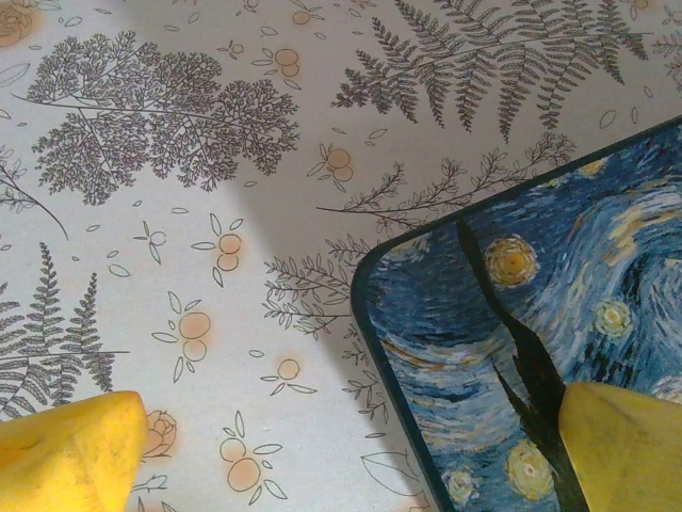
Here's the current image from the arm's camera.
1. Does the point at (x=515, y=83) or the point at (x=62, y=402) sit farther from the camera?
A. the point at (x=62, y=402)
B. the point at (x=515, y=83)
B
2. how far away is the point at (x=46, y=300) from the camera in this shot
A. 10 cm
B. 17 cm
B
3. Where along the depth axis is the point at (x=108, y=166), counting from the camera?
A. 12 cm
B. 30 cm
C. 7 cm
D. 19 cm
D
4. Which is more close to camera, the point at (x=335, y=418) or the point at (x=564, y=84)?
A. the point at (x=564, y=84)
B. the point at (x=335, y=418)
B
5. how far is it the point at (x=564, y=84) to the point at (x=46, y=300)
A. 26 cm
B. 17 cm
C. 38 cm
A
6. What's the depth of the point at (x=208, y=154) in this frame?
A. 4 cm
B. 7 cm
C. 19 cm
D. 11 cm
C
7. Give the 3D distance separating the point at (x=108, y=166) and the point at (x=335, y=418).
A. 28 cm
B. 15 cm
B
